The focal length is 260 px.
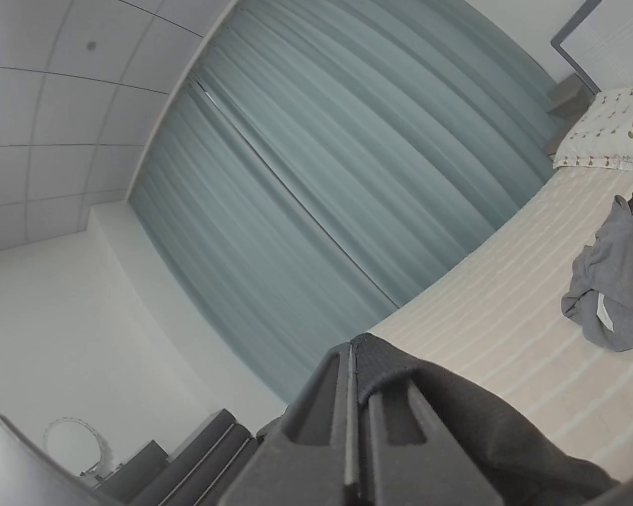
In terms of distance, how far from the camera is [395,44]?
47.74 inches

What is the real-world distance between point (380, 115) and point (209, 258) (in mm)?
1839

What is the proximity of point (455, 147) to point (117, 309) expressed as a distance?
10.488 ft

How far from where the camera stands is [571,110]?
86.0 cm

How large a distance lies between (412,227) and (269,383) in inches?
79.67

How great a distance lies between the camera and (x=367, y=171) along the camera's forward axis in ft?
4.964

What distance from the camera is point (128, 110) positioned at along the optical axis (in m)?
1.812

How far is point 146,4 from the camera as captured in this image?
1.138m

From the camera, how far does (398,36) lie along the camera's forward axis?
1.190 m

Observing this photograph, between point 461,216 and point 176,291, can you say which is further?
point 176,291

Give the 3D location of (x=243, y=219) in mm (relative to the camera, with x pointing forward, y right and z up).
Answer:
(2008, -568, 252)

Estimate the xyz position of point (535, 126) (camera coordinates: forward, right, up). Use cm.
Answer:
(105.6, 124.3, 68.3)

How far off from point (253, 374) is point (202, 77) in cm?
275.5

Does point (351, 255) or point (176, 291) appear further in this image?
point (176, 291)

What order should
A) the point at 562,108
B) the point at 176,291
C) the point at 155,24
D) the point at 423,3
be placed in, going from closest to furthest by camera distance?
the point at 562,108
the point at 423,3
the point at 155,24
the point at 176,291

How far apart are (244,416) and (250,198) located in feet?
6.371

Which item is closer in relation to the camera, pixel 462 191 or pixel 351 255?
pixel 462 191

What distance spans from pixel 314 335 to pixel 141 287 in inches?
67.72

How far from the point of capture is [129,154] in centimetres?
223.1

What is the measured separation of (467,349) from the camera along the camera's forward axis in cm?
64.4

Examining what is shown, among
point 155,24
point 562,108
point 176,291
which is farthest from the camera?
point 176,291

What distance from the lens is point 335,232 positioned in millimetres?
1714

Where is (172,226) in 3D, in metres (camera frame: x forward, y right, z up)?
(2.438, -1.420, 0.225)
